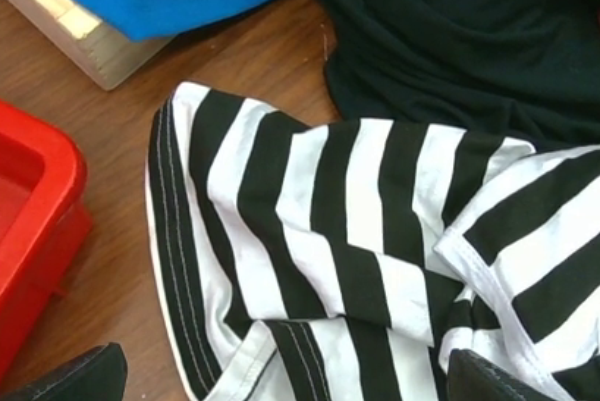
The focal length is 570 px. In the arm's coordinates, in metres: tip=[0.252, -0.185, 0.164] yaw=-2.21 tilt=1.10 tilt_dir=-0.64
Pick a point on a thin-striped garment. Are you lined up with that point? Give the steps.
Thin-striped garment: pixel (330, 256)
Spot straight below the gripper: (289, 385)
Error right in the image ≈ 0.018 m
Error up in the image ≈ 0.057 m
Image right, in the arm's axes = (cos(yaw), sin(yaw)) = (cos(-2.21), sin(-2.21)) = (-0.597, -0.803)
Image up, in the arm's axes = (-sin(yaw), cos(yaw)) = (0.803, -0.597)
Move = error right × image right + error up × image up = 0.018 × (-0.597, -0.803) + 0.057 × (0.803, -0.597) = (0.035, -0.048) m
Target = tip + move = (0.252, -0.185) + (0.035, -0.048) = (0.287, -0.233) m
Length of the move = √(0.035² + (-0.048)²) = 0.059 m
Lined up (within 0.02 m)? 0.059 ≥ 0.02, so no
